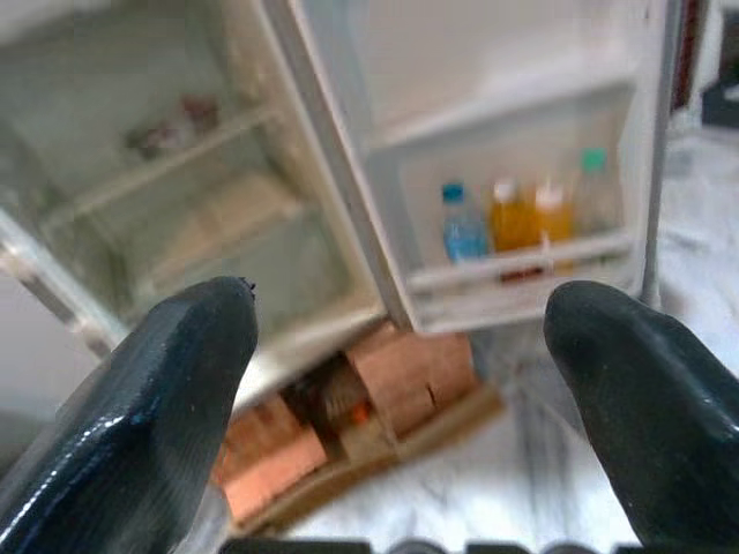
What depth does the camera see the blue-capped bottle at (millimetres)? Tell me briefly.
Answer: The camera sees the blue-capped bottle at a depth of 661 mm.
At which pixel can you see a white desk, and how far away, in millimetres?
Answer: I can't find the white desk in this picture.
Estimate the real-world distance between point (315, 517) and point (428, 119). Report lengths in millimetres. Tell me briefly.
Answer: The segment joining point (315, 517) and point (428, 119) has a length of 715 mm.
